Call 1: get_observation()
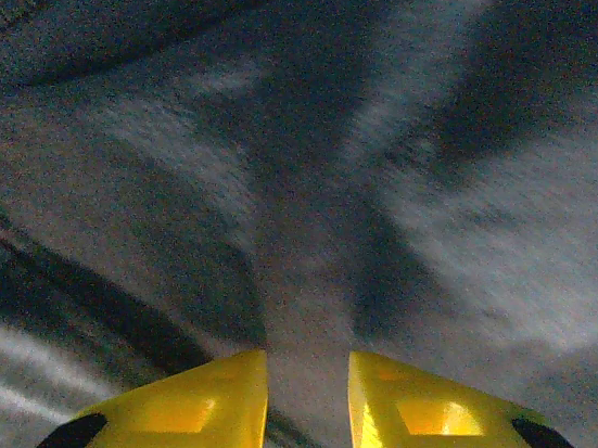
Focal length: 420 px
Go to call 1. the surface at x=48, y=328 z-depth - 0.09 meters
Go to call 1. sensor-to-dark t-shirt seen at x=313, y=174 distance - 0.08 meters
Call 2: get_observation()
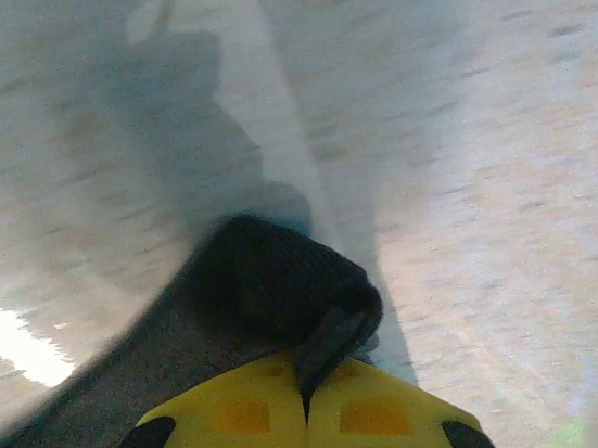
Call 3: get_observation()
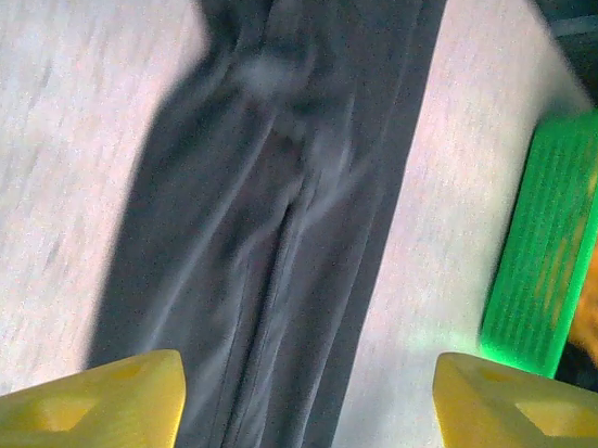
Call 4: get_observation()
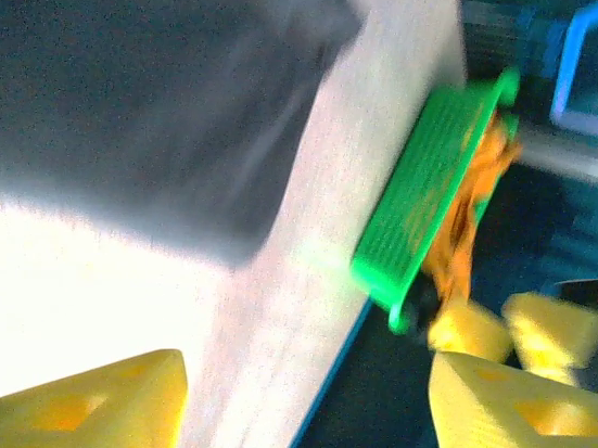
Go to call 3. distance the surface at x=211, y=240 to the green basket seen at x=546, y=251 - 0.38 meters
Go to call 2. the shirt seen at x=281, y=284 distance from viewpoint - 0.08 meters
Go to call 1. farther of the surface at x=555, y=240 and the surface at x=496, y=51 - the surface at x=555, y=240
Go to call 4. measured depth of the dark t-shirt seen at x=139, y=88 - 0.20 meters
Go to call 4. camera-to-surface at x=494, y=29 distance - 0.57 meters
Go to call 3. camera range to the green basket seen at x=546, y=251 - 0.46 meters
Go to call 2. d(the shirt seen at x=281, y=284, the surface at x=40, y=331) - 0.05 meters
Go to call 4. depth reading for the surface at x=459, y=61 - 0.64 meters
